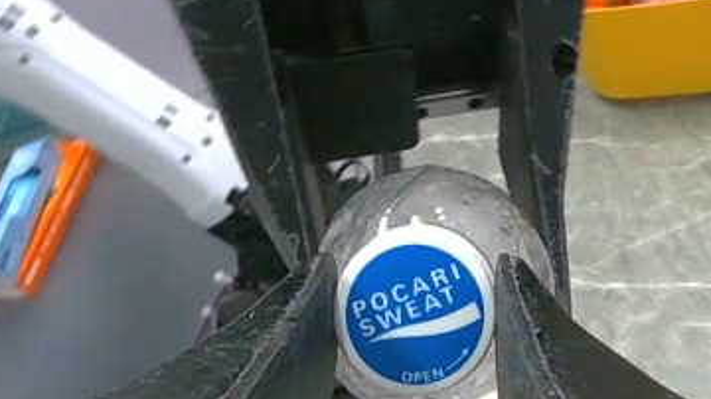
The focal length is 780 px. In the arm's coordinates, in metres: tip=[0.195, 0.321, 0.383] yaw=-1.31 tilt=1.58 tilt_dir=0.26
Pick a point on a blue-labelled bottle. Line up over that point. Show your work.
Blue-labelled bottle: at (417, 241)
Spot straight below the gripper: (415, 273)
Offset right in the picture ≈ 0.004 m
Offset up in the picture ≈ 0.000 m
Picture right, in the arm's axes = (cos(yaw), sin(yaw)) = (cos(-1.31), sin(-1.31)) = (0.258, -0.966)
Picture up, in the arm's axes = (-sin(yaw), cos(yaw)) = (0.966, 0.258)
Move = offset right * picture right + offset up * picture up = 0.004 * (0.258, -0.966) + 0.000 * (0.966, 0.258) = (0.001, -0.004) m
Target = tip + move = (0.195, 0.321) + (0.001, -0.004) = (0.196, 0.317) m
Length of the move = sqrt(0.001^2 + (-0.004)^2) = 0.004 m
Lined up before moving (within 0.02 m)? 0.004 < 0.02, so yes
